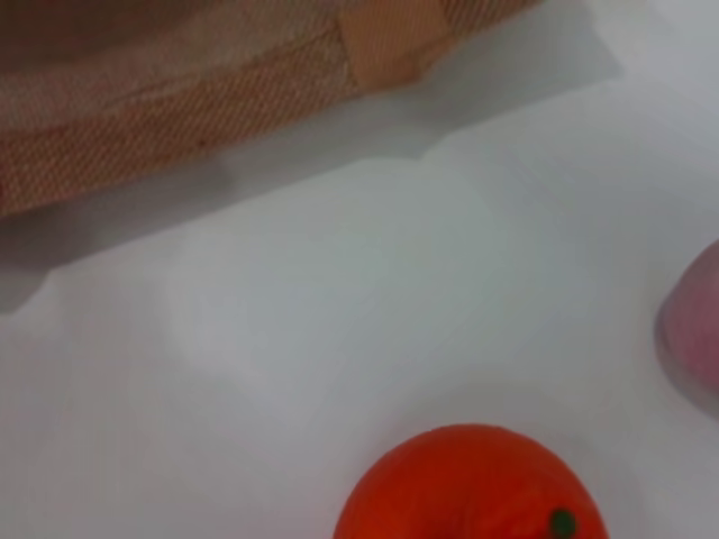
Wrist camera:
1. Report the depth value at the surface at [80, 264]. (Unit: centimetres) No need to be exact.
24
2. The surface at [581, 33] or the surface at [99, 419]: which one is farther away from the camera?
surface at [581, 33]
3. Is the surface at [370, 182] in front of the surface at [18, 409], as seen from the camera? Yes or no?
No
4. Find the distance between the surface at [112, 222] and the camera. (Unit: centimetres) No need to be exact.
25
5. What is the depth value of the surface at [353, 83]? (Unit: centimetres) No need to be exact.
26
